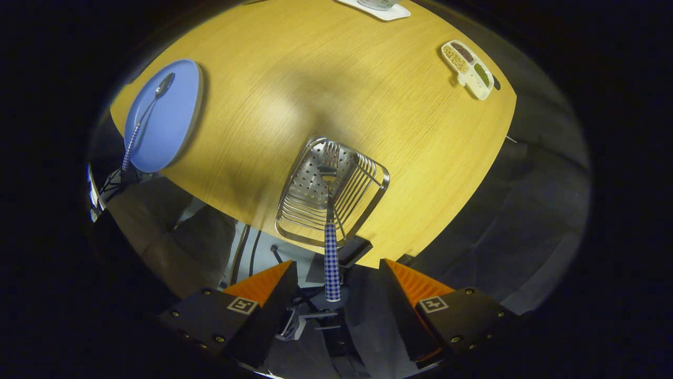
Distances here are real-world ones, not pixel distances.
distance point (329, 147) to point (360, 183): 74 mm
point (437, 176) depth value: 276 mm
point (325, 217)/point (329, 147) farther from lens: point (325, 217)
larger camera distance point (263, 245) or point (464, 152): point (263, 245)
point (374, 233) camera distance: 311 mm
